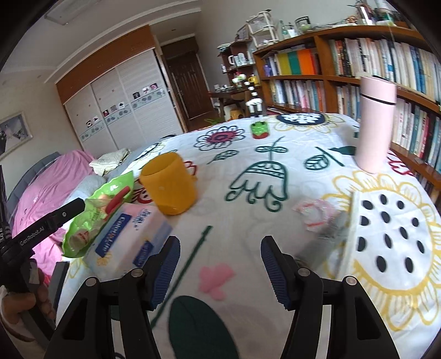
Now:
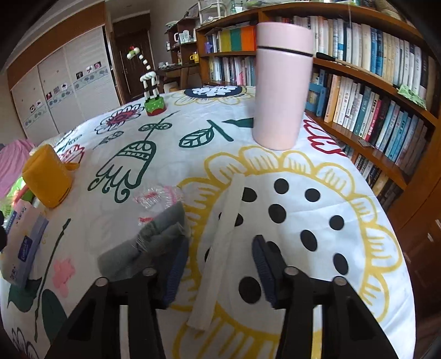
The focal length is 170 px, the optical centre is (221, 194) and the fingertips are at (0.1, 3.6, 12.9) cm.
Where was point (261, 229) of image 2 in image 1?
[381, 228]
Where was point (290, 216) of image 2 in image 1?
[392, 218]
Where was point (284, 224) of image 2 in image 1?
[390, 223]
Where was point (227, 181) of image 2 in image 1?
[352, 196]
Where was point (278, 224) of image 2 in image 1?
[387, 224]
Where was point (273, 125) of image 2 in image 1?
[373, 155]
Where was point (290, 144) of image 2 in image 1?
[380, 168]
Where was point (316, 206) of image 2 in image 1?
[403, 212]
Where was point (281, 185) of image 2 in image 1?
[383, 198]
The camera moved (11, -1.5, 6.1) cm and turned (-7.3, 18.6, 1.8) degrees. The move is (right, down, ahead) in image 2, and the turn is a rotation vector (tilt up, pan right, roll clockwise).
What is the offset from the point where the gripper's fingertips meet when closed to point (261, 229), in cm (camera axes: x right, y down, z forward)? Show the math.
In image 1: (381, 228)
Lens distortion: too large to triangulate
Depth ≈ 13.6 cm
Right of the camera = (x − centre x) × depth ÷ focal length = (261 − 221) × 13.6 ÷ 170 = 3.2 cm
Down from the camera = (y − centre y) × depth ÷ focal length = (229 − 194) × 13.6 ÷ 170 = 2.8 cm
From the fingertips = (right, down, depth) − fingertips = (3.2, 2.8, 13.6) − (0.1, 3.6, 12.9) = (3.1, -0.8, 0.7) cm
Between the fingers? maybe
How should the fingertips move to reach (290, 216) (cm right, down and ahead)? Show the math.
In image 1: (392, 218)
Lens distortion: too large to triangulate
Depth ≈ 14.2 cm
Right of the camera ≈ 6.1 cm
Down from the camera ≈ 1.9 cm
From the fingertips = (right, down, depth) − fingertips = (6.1, 1.9, 14.2) − (0.1, 3.6, 12.9) = (6.0, -1.7, 1.3) cm
Between the fingers? no
